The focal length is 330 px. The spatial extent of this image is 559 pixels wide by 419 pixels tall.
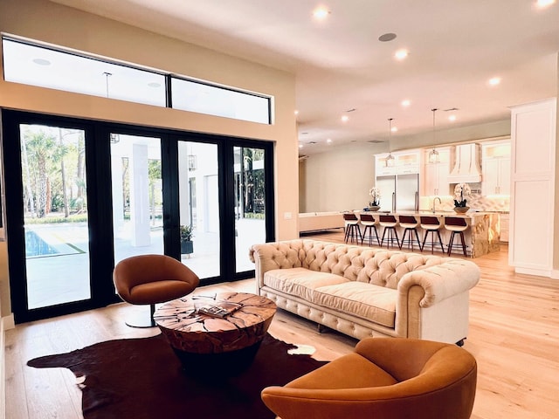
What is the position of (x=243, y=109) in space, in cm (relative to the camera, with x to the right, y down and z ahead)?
(-61, -168, 553)

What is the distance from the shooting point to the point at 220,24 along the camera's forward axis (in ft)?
14.0

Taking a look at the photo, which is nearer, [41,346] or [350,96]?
[41,346]

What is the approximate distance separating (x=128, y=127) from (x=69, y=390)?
318cm

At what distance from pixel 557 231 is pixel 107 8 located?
282 inches

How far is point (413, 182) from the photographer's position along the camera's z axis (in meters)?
11.0

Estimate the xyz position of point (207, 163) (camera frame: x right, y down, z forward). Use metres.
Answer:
(-1.15, -0.73, 5.27)

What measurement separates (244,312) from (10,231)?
2.94m

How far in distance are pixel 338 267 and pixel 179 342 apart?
2.13 metres

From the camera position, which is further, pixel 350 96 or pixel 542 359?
pixel 350 96

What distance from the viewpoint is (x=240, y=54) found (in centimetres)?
519

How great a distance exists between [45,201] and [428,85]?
22.3ft

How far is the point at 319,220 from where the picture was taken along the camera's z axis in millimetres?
11820

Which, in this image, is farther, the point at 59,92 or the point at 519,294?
the point at 519,294

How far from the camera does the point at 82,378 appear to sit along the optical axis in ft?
8.43

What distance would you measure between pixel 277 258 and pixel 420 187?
27.1ft

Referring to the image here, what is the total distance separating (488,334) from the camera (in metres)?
3.30

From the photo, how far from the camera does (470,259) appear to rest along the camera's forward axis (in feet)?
23.0

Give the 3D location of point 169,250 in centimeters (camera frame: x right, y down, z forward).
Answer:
(-161, 59, 482)

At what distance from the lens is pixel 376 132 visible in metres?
11.2

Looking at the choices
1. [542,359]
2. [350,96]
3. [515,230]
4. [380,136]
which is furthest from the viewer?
[380,136]

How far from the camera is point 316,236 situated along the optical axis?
11.4 meters

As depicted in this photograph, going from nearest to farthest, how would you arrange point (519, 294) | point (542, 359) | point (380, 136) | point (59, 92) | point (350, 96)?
point (542, 359) → point (59, 92) → point (519, 294) → point (350, 96) → point (380, 136)
